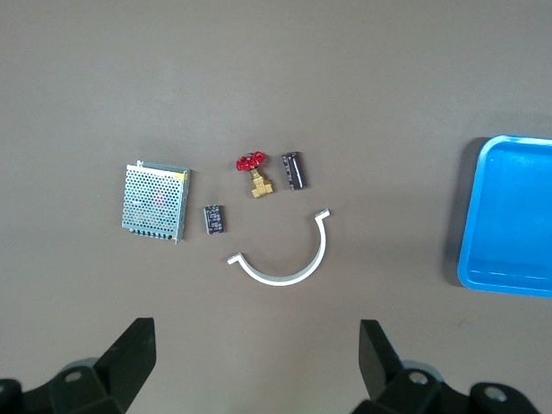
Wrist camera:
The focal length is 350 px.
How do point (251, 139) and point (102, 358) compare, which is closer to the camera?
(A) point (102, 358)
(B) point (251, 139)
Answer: (A)
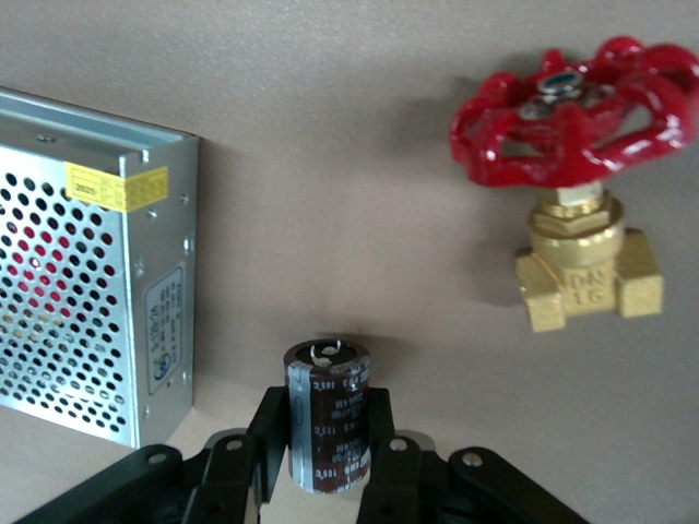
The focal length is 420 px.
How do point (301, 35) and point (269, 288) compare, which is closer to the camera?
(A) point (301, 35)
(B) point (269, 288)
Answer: (A)
